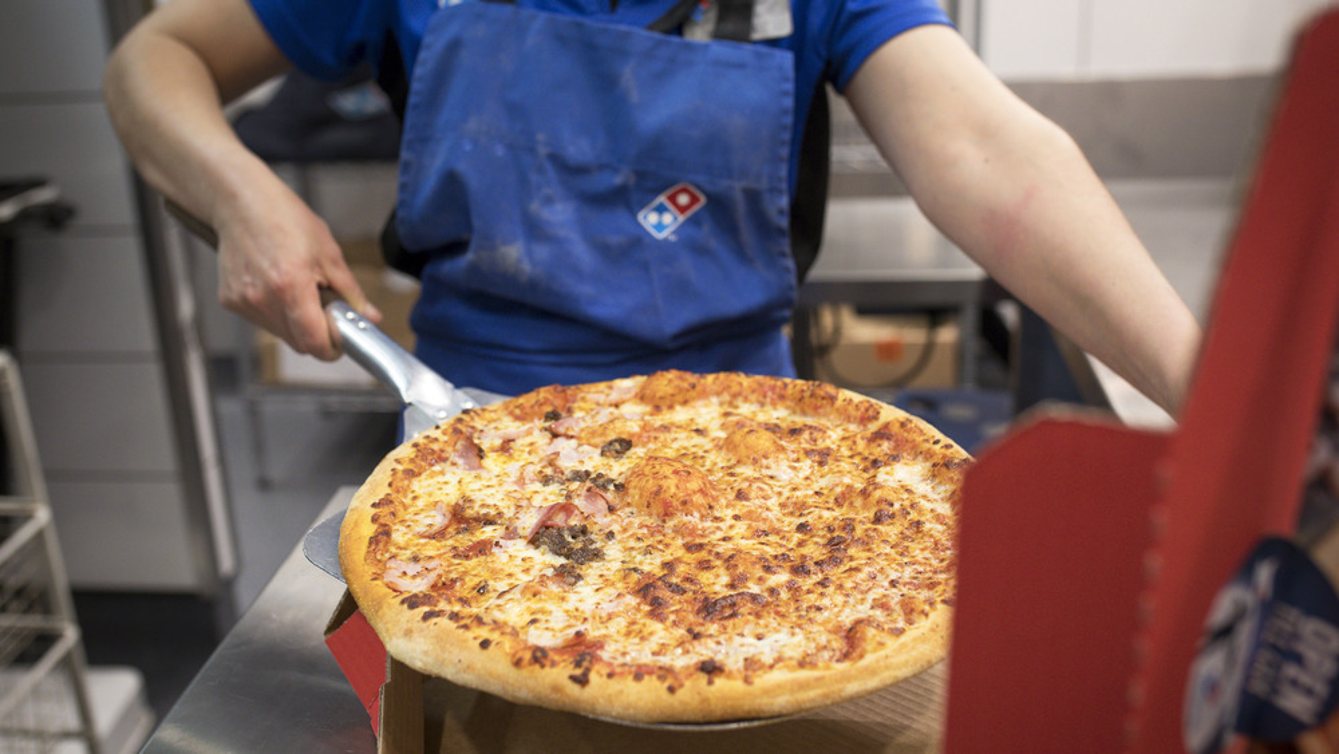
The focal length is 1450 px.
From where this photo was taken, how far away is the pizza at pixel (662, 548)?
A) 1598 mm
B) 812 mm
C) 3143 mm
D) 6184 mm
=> B
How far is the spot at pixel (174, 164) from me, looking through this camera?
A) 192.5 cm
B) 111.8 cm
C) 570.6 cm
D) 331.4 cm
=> B
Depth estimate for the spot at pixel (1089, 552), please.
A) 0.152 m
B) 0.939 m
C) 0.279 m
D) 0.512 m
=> D
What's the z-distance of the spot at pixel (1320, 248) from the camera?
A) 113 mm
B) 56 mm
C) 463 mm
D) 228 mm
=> C
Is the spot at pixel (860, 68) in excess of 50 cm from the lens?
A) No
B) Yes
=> B
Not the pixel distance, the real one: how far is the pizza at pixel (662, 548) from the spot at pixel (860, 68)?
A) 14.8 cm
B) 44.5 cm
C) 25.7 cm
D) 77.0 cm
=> B
